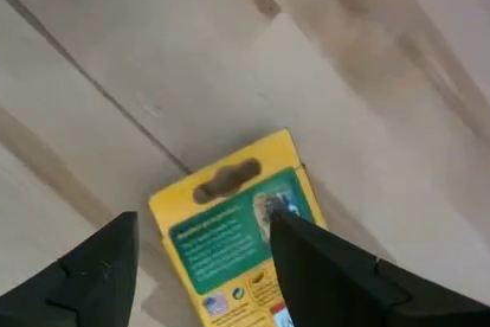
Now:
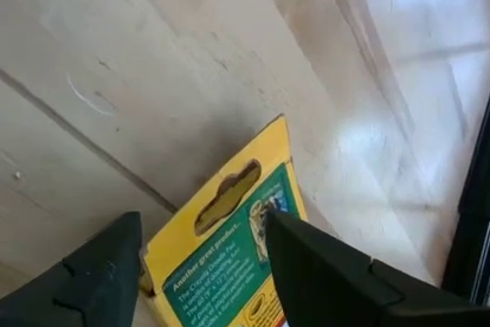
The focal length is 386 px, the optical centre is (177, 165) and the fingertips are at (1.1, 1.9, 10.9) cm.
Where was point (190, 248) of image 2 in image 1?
[191, 212]
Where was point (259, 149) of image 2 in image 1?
[260, 152]
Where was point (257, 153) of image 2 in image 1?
[258, 154]
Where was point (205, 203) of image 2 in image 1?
[201, 182]
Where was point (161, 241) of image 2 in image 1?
[165, 197]
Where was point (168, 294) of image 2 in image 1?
[173, 239]
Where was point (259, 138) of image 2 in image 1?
[259, 143]
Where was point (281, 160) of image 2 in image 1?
[288, 164]
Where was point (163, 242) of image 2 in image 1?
[166, 199]
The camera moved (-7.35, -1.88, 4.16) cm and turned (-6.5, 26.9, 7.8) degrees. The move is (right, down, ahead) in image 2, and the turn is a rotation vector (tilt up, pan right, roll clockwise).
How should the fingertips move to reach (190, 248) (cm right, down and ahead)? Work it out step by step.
Same point in image 1: (191, 212)
Lens distortion: small
Without the rotation = (191, 212) rotated by (6.5, -26.9, -7.8) degrees = (4, 180)
Disparity in x = 4 - 190 = -186 px
Pixels from centre = 4 - 177 = -173 px
Depth = (focal length * move right - pixels from centre * move ahead) / disparity = (386 * (-7.35) - (-173) * 4.16) / (-186) = (-2837.1 - (-719.68)) / (-186) = -2117.42 / (-186) = 11.4 cm
Right of the camera = (x - centre x) * depth / focal length = (190 - 177) * 11.4 / 386 = 0.4 cm
Down from the camera = (y - centre y) * depth / focal length = (248 - 165) * 11.4 / 386 = 2.5 cm
From the fingertips = (right, down, depth) - fingertips = (0.4, 2.5, 11.4) - (1.1, 1.9, 10.9) = (-0.7, 0.6, 0.5) cm
Between the fingers? yes
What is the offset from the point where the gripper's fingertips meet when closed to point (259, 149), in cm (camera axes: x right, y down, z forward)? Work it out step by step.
Same point in image 1: (260, 152)
Lens distortion: small
Without the rotation = (260, 152) rotated by (6.5, -26.9, -7.8) degrees = (70, 108)
Disparity in x = 70 - 259 = -189 px
Pixels from centre = 70 - 177 = -107 px
Depth = (focal length * move right - pixels from centre * move ahead) / disparity = (386 * (-7.35) - (-107) * 4.16) / (-189) = (-2837.1 - (-445.12)) / (-189) = -2391.98 / (-189) = 12.7 cm
Right of the camera = (x - centre x) * depth / focal length = (259 - 177) * 12.7 / 386 = 2.7 cm
Down from the camera = (y - centre y) * depth / focal length = (149 - 165) * 12.7 / 386 = -0.5 cm
From the fingertips = (right, down, depth) - fingertips = (2.7, -0.5, 12.7) - (1.1, 1.9, 10.9) = (1.6, -2.4, 1.8) cm
Between the fingers? no
